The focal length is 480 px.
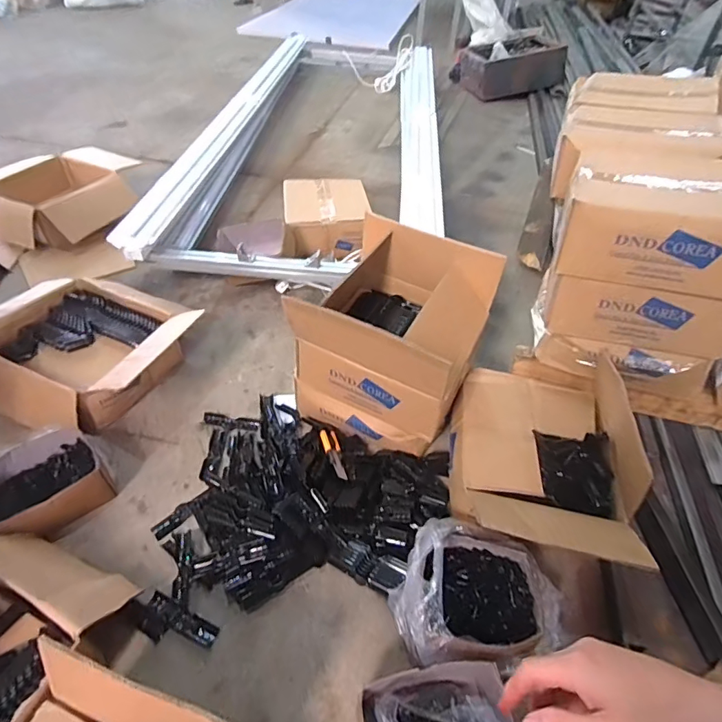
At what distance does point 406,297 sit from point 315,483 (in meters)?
0.438

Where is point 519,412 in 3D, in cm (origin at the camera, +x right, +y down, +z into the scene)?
(33.0, 10.7, 100.6)

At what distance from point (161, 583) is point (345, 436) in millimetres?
447

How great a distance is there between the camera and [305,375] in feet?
3.296

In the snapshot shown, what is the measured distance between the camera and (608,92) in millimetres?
1257

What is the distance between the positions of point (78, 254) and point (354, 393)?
4.053ft

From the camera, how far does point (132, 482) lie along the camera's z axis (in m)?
0.969

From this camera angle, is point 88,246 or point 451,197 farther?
point 451,197

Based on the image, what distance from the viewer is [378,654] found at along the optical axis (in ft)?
2.553

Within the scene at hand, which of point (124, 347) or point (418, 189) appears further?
point (418, 189)

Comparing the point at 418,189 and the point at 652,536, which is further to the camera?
the point at 418,189

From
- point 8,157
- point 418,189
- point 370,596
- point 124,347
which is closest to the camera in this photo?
point 370,596

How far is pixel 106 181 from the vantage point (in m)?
1.591

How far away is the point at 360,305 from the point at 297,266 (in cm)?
31.8

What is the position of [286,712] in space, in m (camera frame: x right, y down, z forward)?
(-0.110, 0.524, 0.719)

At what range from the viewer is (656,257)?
0.779 metres

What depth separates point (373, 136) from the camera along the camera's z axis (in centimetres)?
233.2

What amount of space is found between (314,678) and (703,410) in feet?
3.029

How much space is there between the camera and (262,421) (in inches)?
42.71

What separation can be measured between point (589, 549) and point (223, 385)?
842 millimetres

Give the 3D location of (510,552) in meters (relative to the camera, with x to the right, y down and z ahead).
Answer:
(0.255, 0.328, 0.824)

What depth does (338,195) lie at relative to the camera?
61.85 inches

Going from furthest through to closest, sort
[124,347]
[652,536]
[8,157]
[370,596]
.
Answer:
[8,157] → [124,347] → [652,536] → [370,596]
